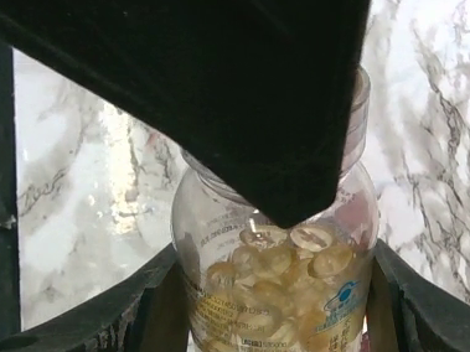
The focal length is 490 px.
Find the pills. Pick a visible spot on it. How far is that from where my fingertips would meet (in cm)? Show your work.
Where the fingertips would meet: pixel (279, 250), depth ≈ 14.9 cm
Pills: pixel (272, 351), depth ≈ 11.6 cm
Forward = object depth − fingertip depth = 11.6 − 14.9 = -3.3 cm
Right of the fingertips ≈ -0.1 cm
Down from the fingertips ≈ 2.0 cm
Distance = √(forward² + right² + down²) = √((-3.3)² + (-0.1)² + 2.0²) = 3.9 cm
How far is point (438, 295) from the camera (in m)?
0.10
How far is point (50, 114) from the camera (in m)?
0.33
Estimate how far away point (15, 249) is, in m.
0.32
